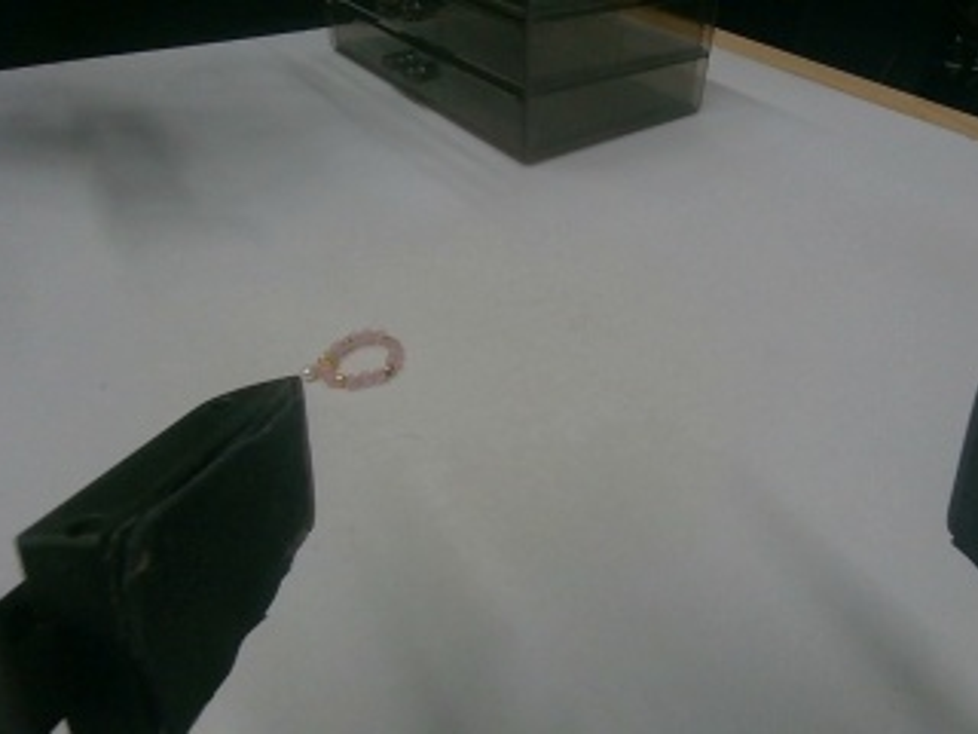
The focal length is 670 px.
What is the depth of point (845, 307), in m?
0.26
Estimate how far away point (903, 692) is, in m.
0.15
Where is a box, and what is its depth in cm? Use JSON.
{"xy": [527, 59], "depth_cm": 30.4}
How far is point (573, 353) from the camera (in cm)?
23.2
